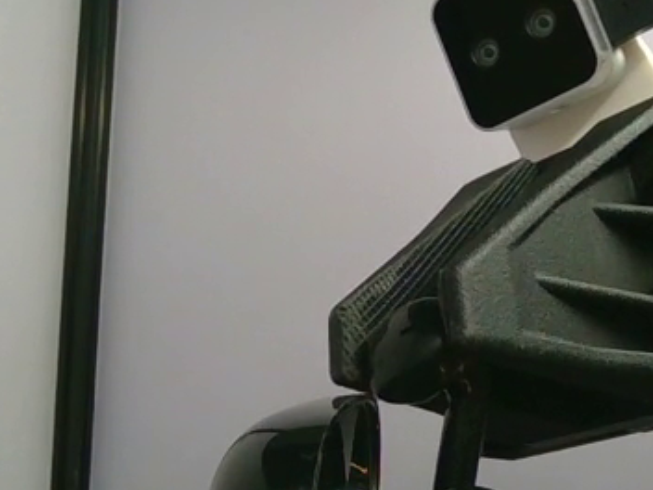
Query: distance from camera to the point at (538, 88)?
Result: Roughly 8.0 in
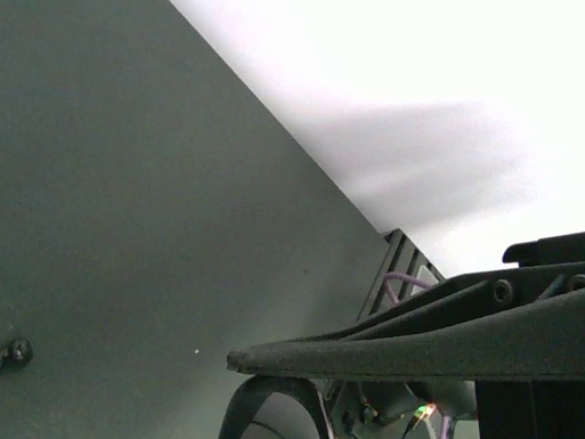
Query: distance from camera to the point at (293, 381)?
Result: Roughly 4.0 in
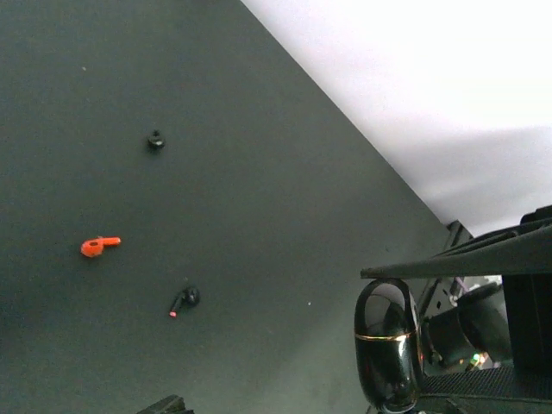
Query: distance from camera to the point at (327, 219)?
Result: Roughly 20.4 in
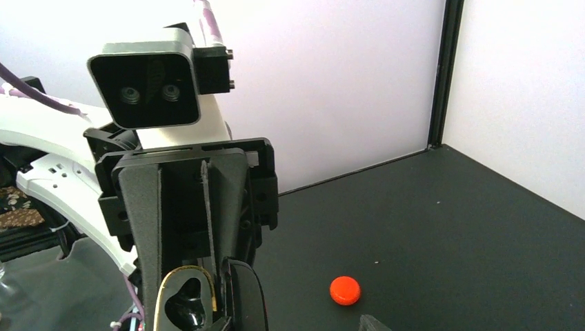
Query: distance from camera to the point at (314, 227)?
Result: Roughly 25.4 in
